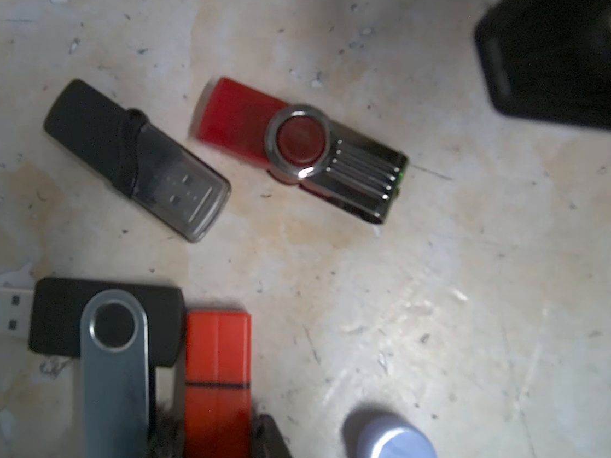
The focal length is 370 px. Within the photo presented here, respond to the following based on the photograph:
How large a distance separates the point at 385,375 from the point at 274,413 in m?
0.03

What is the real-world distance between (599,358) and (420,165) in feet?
0.20

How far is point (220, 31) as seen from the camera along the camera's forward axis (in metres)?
0.10

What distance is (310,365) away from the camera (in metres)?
0.09

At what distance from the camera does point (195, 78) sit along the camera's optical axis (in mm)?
98

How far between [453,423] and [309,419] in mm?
35

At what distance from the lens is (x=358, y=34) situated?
0.11m

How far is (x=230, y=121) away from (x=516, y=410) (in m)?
0.10

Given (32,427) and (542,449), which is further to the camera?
(542,449)

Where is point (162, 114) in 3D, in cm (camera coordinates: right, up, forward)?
(-4.0, 3.0, 9.6)

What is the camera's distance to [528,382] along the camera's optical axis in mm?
104

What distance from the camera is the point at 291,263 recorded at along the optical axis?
96mm

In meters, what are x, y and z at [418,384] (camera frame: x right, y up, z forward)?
(0.026, -0.036, 0.099)

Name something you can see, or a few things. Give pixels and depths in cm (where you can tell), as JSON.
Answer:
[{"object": "table", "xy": [508, 293], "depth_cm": 10.5}, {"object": "silver clip", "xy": [105, 323]}, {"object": "red drive", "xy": [298, 146], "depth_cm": 9.1}, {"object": "capped black drive", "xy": [134, 157], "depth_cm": 9.0}, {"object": "orange flash drive", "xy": [217, 350]}]

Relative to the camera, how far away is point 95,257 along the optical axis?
89 mm

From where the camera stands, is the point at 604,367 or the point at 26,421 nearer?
the point at 26,421

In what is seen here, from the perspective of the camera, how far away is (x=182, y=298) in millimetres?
88
